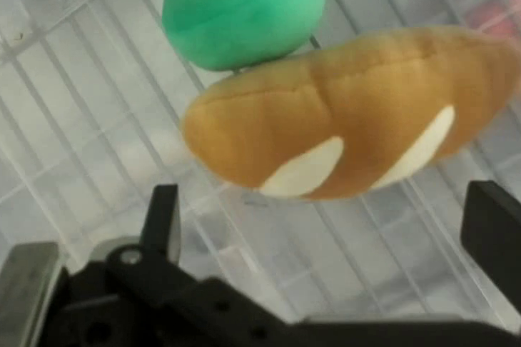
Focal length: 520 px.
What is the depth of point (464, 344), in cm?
9.0
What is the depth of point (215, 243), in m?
0.287
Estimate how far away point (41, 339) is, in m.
0.095
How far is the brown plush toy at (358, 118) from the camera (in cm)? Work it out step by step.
Actual span ≈ 6.0 cm
Opposite edges: (336, 45), (380, 187)
Apparent span = √((380 - 336)² + (187 - 45)²) = 149 px
Distance = focal length × actual span / apparent span = 520 × 6.0 / 149 = 20.9 cm
